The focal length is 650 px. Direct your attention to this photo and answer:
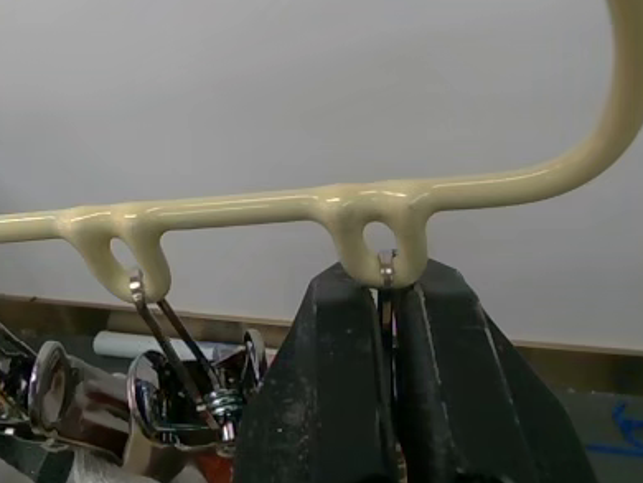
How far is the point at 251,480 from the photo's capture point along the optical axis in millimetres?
62

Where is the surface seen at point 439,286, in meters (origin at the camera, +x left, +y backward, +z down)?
(-0.016, -0.086, 0.006)

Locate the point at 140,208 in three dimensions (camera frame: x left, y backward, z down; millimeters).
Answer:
(27, -95, -5)

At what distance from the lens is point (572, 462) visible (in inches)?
2.45

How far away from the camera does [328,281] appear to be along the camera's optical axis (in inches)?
3.49

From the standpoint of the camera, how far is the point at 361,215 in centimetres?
8.5

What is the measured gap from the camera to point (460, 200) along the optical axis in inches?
3.19

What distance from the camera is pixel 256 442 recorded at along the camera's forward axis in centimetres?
6.5

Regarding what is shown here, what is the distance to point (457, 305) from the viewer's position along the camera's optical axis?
8.1 centimetres

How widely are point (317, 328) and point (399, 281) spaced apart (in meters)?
0.02

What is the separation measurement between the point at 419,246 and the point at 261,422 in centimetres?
3.2

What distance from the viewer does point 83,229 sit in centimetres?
9.7

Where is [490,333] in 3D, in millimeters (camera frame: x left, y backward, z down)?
(-20, -76, 11)

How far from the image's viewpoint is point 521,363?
7.2cm
